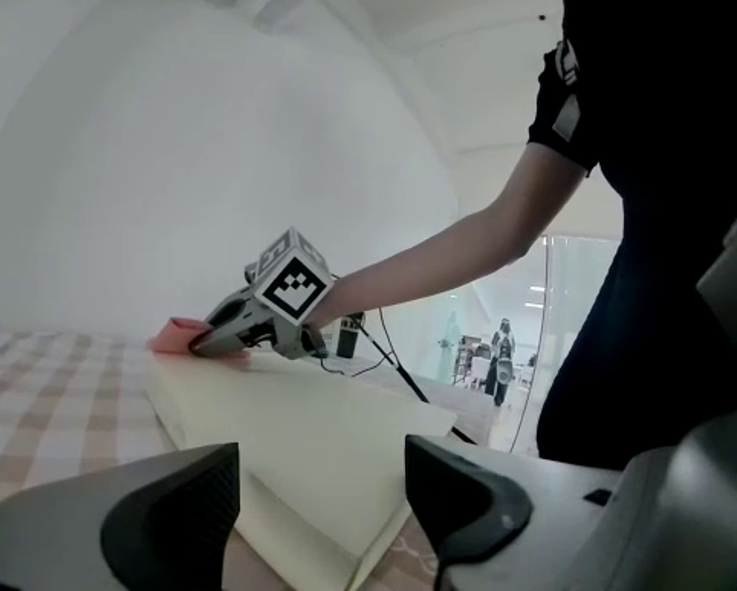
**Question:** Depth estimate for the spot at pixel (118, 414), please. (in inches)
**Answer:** Maybe 5.4 in.

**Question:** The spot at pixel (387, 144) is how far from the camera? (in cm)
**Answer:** I'd estimate 125.2 cm.

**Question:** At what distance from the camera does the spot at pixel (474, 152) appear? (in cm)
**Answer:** 278.5 cm or so.

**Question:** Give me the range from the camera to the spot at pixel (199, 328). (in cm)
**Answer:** 23.3 cm, roughly.

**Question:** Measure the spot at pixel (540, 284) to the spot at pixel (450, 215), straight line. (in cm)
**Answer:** I'd say 178.7 cm.

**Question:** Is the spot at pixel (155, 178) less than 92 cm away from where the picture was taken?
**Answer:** yes

